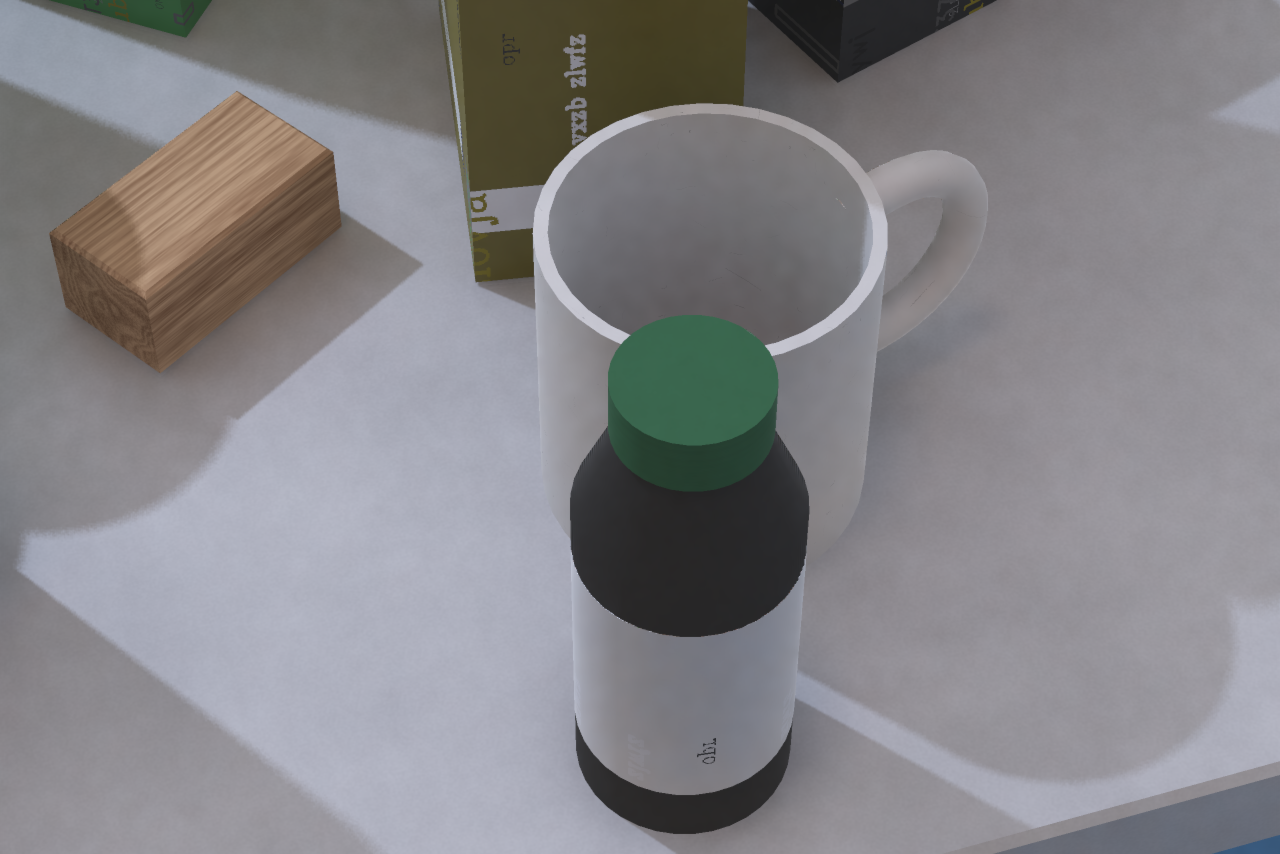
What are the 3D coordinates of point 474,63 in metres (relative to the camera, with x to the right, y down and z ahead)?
(-0.036, -0.078, 0.623)

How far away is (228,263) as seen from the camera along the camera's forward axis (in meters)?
0.658

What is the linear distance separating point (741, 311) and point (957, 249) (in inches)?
2.02

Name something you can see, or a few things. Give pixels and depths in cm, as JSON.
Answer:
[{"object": "block", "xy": [197, 230], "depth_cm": 65.1}]

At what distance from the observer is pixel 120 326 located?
0.657 m

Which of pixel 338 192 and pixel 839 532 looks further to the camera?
pixel 338 192

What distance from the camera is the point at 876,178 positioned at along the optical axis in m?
0.606

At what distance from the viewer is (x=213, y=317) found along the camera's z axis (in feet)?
2.180

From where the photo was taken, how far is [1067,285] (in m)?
0.678

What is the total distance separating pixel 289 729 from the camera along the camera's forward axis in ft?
1.967

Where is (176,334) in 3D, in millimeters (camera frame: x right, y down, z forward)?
(-105, -21, 656)

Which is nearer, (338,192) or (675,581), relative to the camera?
(675,581)

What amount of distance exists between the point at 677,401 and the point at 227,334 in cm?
19.3

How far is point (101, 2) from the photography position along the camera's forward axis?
0.731 metres

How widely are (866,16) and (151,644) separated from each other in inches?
9.30

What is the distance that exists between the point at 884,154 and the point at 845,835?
193 millimetres

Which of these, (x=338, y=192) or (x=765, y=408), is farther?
(x=338, y=192)

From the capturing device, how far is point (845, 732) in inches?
23.60
